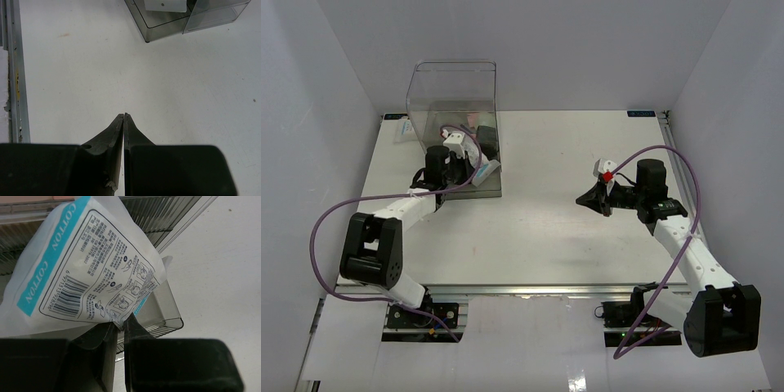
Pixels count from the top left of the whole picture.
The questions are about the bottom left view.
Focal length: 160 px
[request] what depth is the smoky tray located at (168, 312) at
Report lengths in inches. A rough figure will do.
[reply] About 11 inches.
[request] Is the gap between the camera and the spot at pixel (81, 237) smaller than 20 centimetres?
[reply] Yes.
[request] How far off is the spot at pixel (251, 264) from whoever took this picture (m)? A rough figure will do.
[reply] About 0.32 metres.
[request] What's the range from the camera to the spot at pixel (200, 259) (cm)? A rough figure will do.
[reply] About 30 centimetres.
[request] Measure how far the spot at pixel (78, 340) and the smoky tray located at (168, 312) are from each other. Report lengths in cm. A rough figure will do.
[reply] About 21 centimetres.
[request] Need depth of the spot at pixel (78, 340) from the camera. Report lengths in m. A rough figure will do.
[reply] About 0.08 metres.
